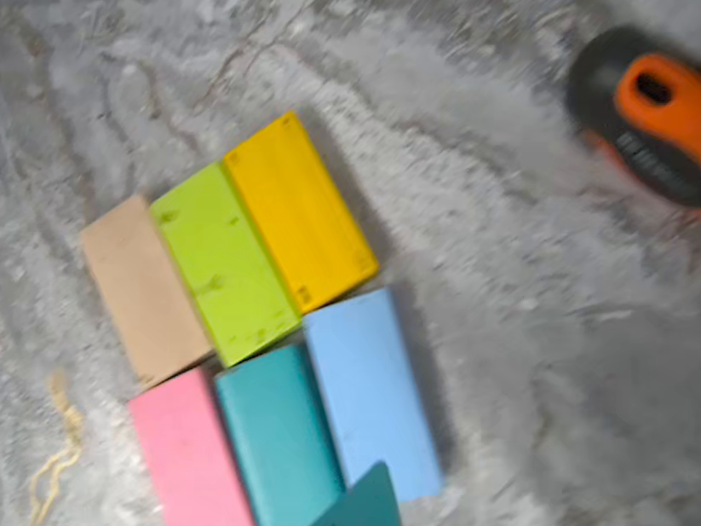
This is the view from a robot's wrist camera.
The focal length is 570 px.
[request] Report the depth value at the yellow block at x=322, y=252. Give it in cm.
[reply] Approximately 19 cm.
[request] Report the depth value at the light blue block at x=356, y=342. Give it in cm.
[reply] Approximately 18 cm.
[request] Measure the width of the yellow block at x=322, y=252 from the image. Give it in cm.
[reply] Approximately 3 cm.
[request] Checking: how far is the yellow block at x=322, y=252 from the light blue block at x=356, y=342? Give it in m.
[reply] Approximately 0.03 m.
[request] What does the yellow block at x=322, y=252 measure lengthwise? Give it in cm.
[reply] Approximately 6 cm.
